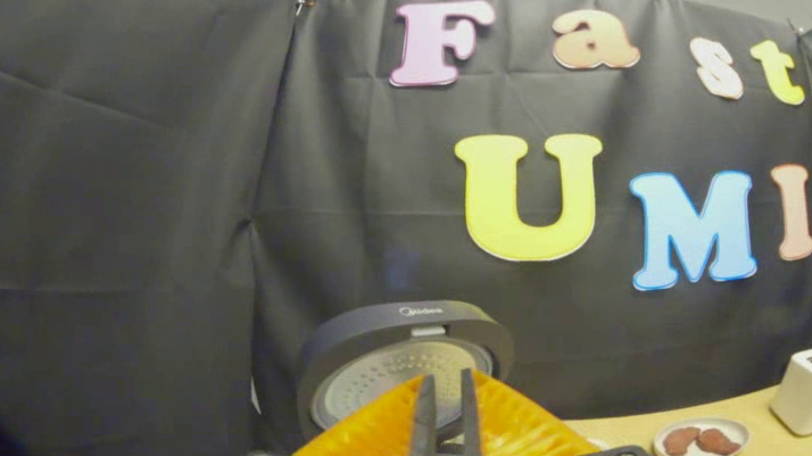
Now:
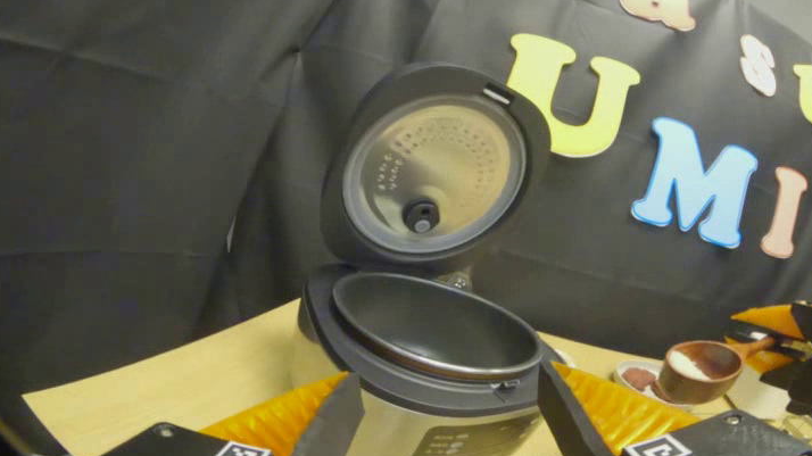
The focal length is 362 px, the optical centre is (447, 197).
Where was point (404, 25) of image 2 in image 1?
[342, 159]
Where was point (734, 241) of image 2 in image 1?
[750, 269]
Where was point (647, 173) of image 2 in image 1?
[640, 240]
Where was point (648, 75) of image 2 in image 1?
[609, 134]
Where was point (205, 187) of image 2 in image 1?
[214, 374]
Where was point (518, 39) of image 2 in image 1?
[462, 146]
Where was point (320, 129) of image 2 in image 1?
[299, 291]
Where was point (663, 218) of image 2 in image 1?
[670, 279]
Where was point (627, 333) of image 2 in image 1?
[671, 392]
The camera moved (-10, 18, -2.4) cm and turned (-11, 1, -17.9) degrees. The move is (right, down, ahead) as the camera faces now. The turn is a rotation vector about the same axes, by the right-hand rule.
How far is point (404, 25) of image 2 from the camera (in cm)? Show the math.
Same point in image 1: (342, 159)
Lens distortion: too large to triangulate
Estimated depth ~ 92.4 cm
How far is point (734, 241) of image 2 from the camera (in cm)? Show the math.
Same point in image 1: (750, 269)
Lens distortion: too large to triangulate
Estimated depth ~ 82.6 cm
